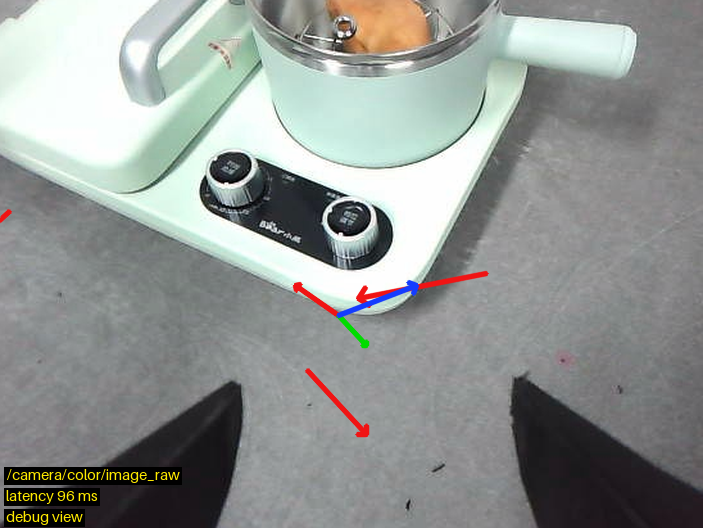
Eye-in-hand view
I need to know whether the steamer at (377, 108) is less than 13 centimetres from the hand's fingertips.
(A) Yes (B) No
(B)
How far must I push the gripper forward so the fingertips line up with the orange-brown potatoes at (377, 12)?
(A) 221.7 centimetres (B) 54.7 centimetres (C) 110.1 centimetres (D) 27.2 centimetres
(D)
